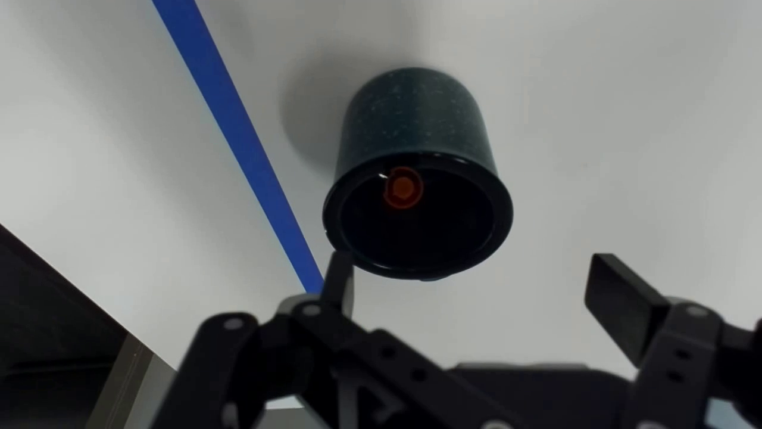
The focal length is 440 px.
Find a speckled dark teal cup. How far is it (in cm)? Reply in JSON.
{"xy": [414, 131], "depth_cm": 22.2}
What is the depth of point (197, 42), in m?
0.26
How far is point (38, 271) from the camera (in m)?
1.78
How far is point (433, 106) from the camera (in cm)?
24.0
